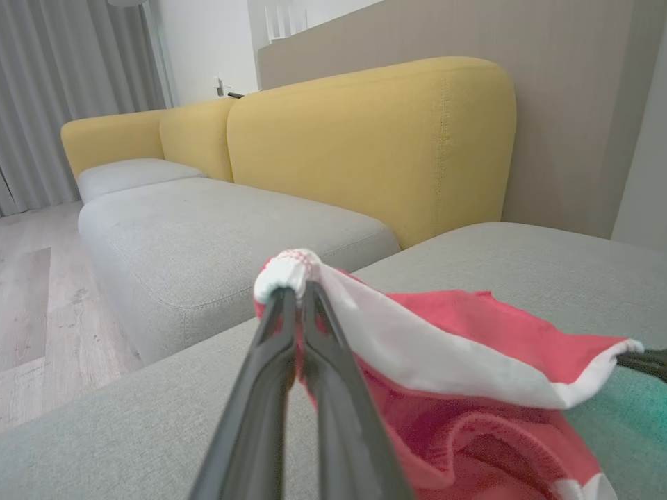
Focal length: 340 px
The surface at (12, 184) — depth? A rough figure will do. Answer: 2.51 metres.
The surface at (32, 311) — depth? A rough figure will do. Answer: 1.13 metres.
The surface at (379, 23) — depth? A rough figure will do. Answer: 1.13 metres.
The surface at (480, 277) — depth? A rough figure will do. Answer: 0.46 metres.
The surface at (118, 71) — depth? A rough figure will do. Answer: 2.83 metres.
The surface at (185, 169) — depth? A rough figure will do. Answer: 1.78 metres.
